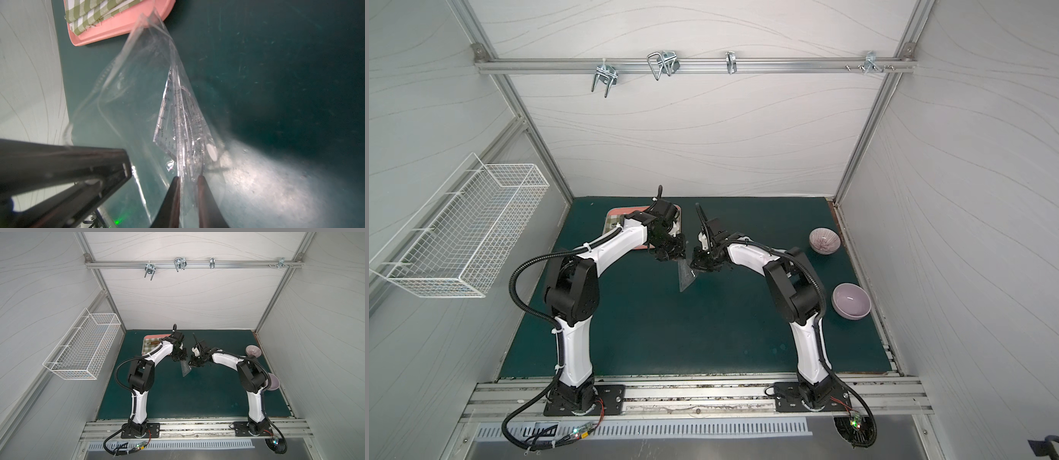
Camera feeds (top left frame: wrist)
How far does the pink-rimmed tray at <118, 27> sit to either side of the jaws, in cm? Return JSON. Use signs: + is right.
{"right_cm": -10.3}
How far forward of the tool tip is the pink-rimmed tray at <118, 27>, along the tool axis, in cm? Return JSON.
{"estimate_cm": 16.2}
